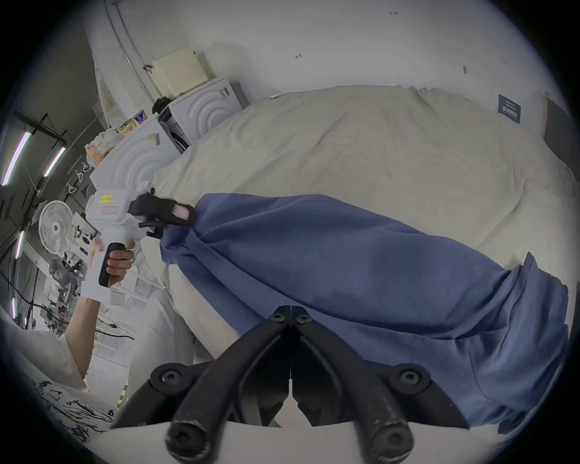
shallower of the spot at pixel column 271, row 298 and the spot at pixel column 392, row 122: The spot at pixel column 271, row 298
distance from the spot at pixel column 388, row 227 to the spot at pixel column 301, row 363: 14.6cm
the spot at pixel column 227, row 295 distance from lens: 18.4cm
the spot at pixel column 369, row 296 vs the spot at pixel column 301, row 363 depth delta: 5.9cm
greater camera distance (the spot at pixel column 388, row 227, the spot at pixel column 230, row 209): The spot at pixel column 230, row 209
